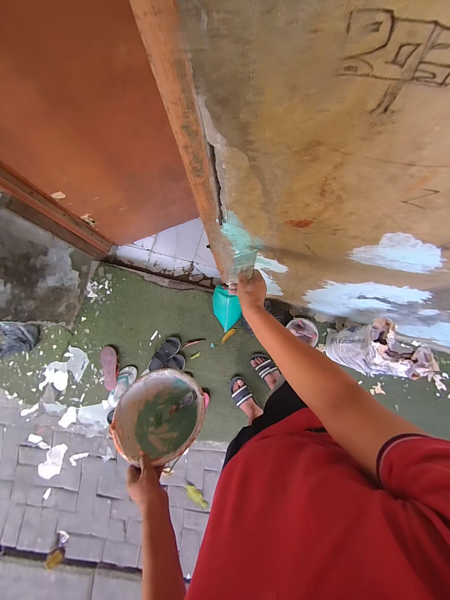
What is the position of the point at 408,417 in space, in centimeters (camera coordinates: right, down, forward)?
(99.2, 63.2, 124.6)

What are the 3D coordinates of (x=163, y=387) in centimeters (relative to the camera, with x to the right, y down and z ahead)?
(-20.3, 28.8, 75.9)

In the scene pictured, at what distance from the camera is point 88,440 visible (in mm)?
1457

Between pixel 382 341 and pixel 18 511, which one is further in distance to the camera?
pixel 18 511

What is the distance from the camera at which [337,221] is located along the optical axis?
0.43m

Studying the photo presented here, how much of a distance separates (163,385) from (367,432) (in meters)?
0.61

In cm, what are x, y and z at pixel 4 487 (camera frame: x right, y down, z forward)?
(-145.2, 123.2, 151.9)

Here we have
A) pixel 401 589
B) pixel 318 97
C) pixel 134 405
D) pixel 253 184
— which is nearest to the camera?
pixel 401 589

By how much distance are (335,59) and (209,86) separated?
131 millimetres

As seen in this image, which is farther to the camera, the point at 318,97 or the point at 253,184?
the point at 253,184

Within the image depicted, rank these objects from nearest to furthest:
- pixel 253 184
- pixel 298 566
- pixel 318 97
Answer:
pixel 298 566 → pixel 318 97 → pixel 253 184

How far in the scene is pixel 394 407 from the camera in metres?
1.26

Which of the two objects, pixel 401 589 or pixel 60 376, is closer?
pixel 401 589

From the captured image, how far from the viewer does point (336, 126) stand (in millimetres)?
263

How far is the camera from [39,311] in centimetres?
118.0

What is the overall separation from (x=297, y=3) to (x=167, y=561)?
30.15 inches

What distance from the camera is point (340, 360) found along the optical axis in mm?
1153

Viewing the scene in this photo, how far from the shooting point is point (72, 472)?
146.5cm

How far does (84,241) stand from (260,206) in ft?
4.03

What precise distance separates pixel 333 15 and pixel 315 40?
0.02m

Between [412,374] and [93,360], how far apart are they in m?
1.61

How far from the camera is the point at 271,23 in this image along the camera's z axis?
0.20 m

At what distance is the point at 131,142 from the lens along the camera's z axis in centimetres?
98.9
